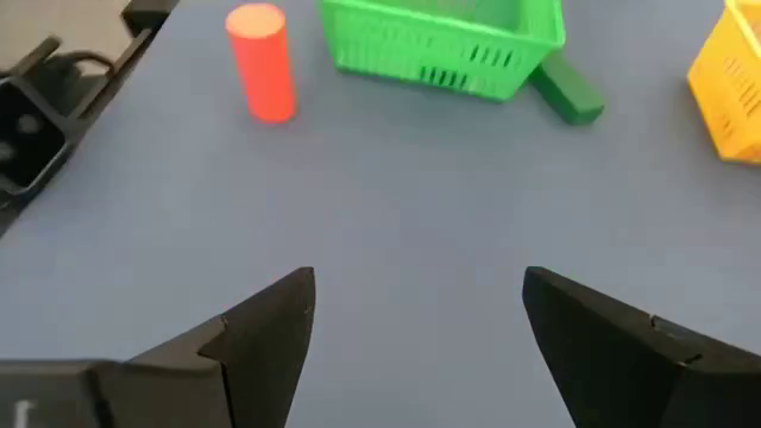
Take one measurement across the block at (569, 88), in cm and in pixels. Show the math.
Physical size: about 3.1 cm
Opposite edges: (552, 105), (583, 76)
Apparent size = sqrt((583 - 552)^2 + (105 - 76)^2) = 42 px
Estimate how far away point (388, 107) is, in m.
0.259
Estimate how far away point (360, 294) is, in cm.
19.1
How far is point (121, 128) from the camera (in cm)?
23.2
